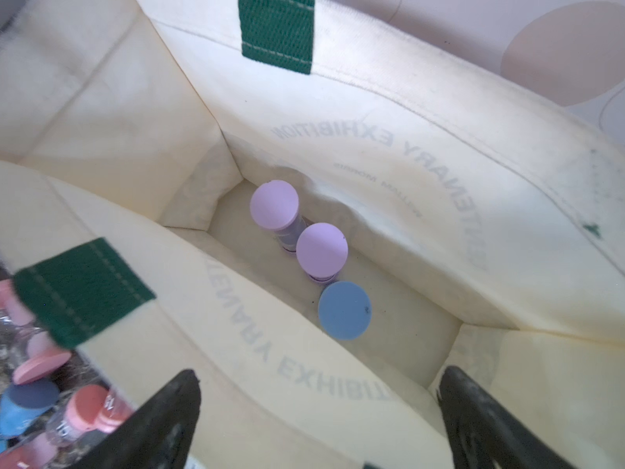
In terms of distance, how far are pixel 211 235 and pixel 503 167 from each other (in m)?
0.29

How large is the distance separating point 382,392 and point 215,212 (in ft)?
0.83

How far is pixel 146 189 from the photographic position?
21.1 cm

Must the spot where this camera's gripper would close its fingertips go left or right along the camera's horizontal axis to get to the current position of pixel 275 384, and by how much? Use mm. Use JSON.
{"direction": "left", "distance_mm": 21}

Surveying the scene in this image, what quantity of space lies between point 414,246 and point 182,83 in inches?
8.72

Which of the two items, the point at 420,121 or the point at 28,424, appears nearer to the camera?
the point at 420,121

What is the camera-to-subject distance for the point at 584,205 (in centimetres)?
11.2

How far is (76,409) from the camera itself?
0.26 meters

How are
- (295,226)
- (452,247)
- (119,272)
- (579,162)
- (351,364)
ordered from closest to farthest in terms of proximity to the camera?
(579,162), (119,272), (351,364), (452,247), (295,226)

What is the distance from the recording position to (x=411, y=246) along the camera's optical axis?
9.41 inches

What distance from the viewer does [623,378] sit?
0.13 meters

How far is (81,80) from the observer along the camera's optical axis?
13.8 centimetres

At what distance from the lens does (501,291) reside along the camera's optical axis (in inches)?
7.44

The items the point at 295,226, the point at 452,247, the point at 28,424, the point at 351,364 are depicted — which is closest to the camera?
the point at 351,364

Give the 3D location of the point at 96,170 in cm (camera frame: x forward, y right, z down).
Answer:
(16.6, -13.4, -3.7)

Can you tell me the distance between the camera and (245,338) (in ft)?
0.48

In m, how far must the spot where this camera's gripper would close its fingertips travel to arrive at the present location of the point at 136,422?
0.06

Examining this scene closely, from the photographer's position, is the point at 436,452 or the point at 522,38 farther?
the point at 522,38

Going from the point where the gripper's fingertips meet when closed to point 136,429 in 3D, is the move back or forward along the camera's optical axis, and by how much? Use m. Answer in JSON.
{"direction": "back", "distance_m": 0.027}

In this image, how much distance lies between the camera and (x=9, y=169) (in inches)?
4.88

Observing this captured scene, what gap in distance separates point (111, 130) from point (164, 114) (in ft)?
0.13

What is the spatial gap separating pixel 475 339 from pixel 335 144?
216 mm

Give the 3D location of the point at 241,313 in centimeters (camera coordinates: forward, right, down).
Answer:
(15.7, -4.2, 4.3)

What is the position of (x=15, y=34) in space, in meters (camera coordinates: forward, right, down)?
(0.114, -0.126, -0.079)

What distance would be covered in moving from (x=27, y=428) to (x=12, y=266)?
0.31m

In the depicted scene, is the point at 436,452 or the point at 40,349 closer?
the point at 436,452

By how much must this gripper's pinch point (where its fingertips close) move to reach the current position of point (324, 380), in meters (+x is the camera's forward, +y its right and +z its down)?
(0.052, 0.004, 0.026)
